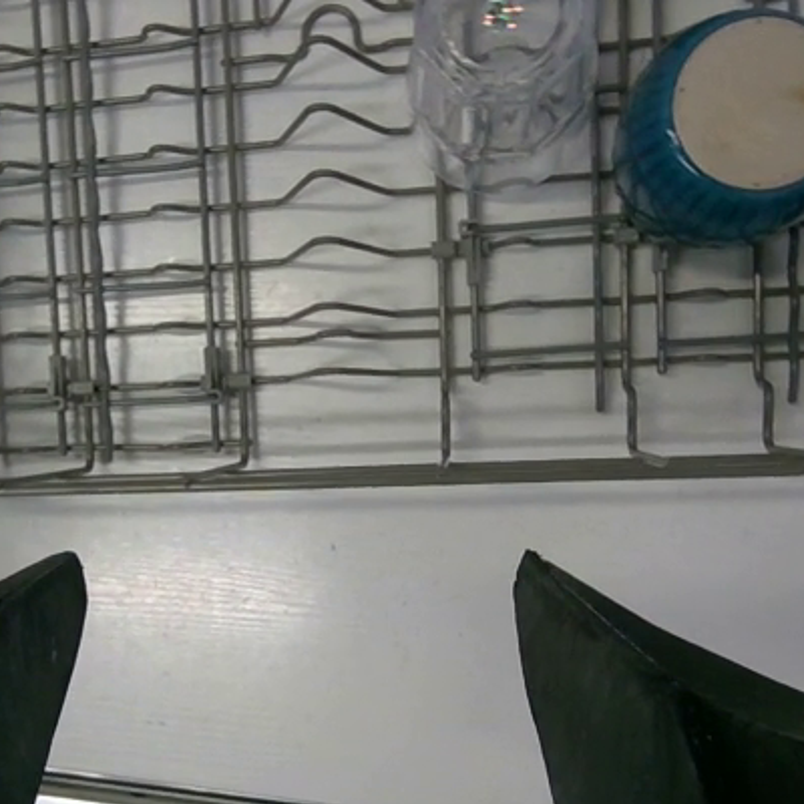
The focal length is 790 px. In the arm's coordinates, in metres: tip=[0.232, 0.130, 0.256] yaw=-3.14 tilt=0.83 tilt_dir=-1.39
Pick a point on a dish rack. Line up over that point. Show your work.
Dish rack: pixel (139, 246)
Spot straight below the gripper: (412, 484)
Offset right in the image ≈ -0.140 m
Offset up in the image ≈ 0.120 m
Image right, in the arm's axes = (cos(yaw), sin(yaw)) = (cos(-3.14), sin(-3.14)) = (-1.000, -0.002)
Image up, in the arm's axes = (-sin(yaw), cos(yaw)) = (0.002, -1.000)
Move = offset right * image right + offset up * image up = -0.140 * (-1.000, -0.002) + 0.120 * (0.002, -1.000) = (0.140, -0.120) m
Target = tip + move = (0.232, 0.130) + (0.140, -0.120) = (0.372, 0.010) m
Length of the move = sqrt(0.140^2 + (-0.120)^2) = 0.184 m
Lined up before moving (within 0.02 m)? 0.184 >= 0.02, so no
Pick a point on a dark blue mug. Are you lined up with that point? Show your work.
Dark blue mug: pixel (742, 119)
Spot straight below the gripper: (412, 484)
Offset right in the image ≈ 0.125 m
Offset up in the image ≈ 0.140 m
Image right, in the arm's axes = (cos(yaw), sin(yaw)) = (cos(-3.14), sin(-3.14)) = (-1.000, -0.002)
Image up, in the arm's axes = (-sin(yaw), cos(yaw)) = (0.002, -1.000)
Move = offset right * image right + offset up * image up = 0.125 * (-1.000, -0.002) + 0.140 * (0.002, -1.000) = (-0.125, -0.140) m
Target = tip + move = (0.232, 0.130) + (-0.125, -0.140) = (0.107, -0.010) m
Length of the move = sqrt((-0.125)^2 + (-0.140)^2) = 0.188 m
Lined up (within 0.02 m)? 0.188 >= 0.02, so no
